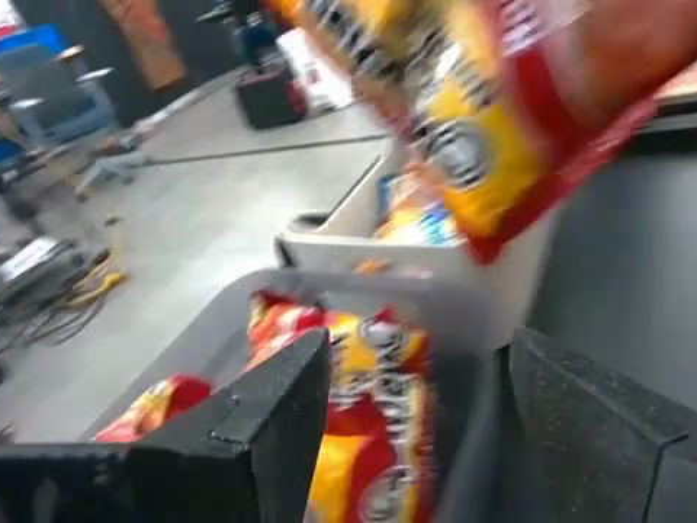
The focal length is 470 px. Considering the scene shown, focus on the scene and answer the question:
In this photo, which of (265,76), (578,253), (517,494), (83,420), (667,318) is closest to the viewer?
(517,494)

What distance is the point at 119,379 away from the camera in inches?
71.65

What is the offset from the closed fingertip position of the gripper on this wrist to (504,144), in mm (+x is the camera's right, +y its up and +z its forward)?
(34, 58, 43)

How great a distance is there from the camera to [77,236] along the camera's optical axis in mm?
3116

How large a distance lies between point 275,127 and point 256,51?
2.590ft

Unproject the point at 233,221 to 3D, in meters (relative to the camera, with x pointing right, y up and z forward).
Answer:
(-0.639, 0.222, 2.677)

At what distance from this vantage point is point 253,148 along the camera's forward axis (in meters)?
3.633

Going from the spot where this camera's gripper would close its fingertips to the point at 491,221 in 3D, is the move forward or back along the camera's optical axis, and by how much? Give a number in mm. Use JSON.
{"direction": "forward", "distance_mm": 55}

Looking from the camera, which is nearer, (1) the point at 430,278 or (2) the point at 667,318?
(1) the point at 430,278

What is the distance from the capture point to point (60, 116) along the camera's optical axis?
12.018 feet

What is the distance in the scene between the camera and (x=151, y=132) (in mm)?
4961

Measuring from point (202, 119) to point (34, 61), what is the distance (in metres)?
1.467

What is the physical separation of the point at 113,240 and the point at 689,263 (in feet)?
10.373

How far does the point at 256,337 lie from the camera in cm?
21.7

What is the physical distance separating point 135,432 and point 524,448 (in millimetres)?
159

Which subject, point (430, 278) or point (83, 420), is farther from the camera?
point (83, 420)

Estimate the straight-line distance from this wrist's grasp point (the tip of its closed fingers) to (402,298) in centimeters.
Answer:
9.5

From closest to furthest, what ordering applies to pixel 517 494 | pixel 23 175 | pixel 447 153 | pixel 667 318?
pixel 447 153, pixel 517 494, pixel 667 318, pixel 23 175

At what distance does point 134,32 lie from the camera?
15.271 ft

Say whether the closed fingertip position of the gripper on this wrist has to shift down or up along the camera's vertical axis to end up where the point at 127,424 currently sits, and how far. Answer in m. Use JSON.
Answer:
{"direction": "down", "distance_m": 0.031}

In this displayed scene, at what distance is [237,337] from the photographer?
0.236 meters

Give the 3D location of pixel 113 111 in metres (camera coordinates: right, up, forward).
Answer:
(-1.936, 1.246, 4.021)

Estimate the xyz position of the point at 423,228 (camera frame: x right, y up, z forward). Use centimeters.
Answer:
(5.0, 2.2, 31.2)

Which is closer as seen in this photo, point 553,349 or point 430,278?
point 553,349

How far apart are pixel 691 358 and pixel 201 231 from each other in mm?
2676

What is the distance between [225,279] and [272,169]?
1.219 metres

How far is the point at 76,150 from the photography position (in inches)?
165.01
